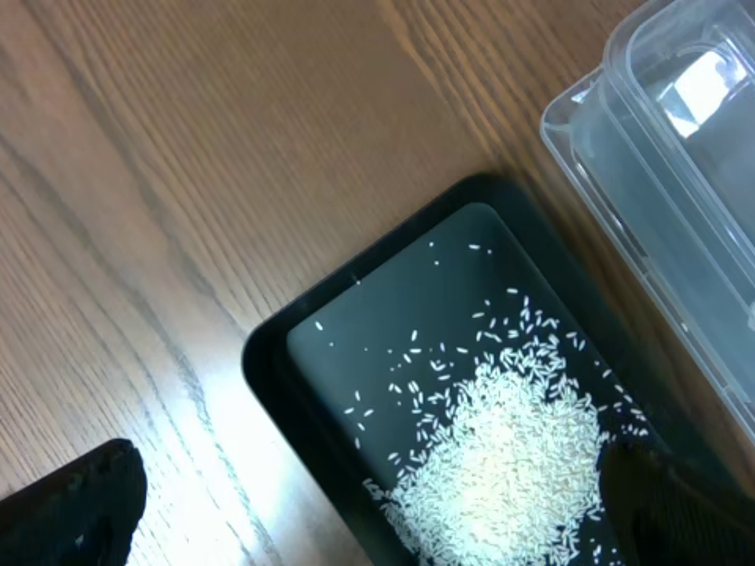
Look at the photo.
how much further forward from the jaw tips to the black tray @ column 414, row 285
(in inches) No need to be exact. roughly 9 inches
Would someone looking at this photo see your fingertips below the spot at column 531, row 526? no
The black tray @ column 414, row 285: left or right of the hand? right
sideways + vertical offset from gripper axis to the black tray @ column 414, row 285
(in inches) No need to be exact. 1 inch right, 3 inches down
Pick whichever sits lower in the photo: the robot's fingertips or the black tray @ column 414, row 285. the robot's fingertips
